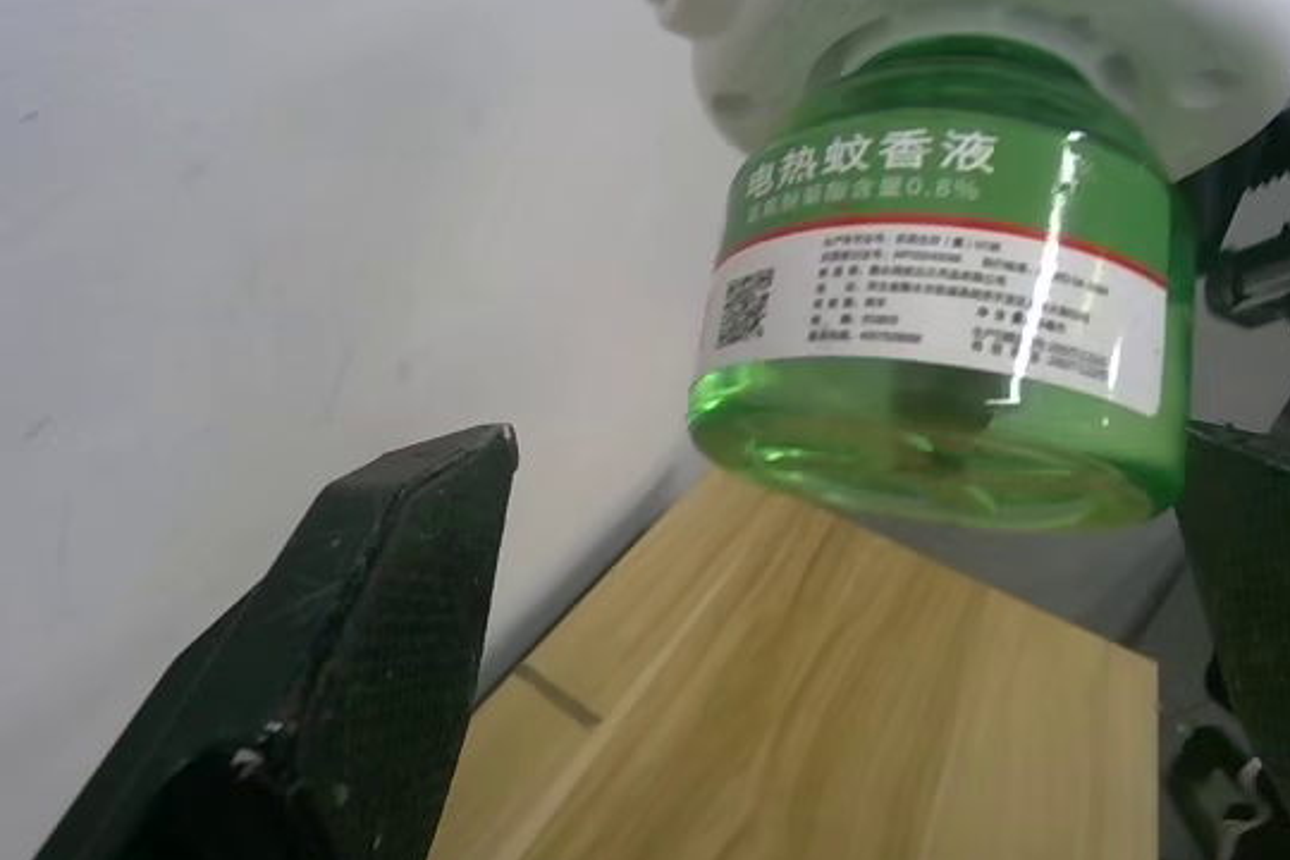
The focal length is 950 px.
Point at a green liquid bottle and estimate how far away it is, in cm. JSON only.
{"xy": [947, 328], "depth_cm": 6.9}
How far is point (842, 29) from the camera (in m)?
0.082
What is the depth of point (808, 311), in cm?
7.3
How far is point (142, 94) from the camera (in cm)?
16.7
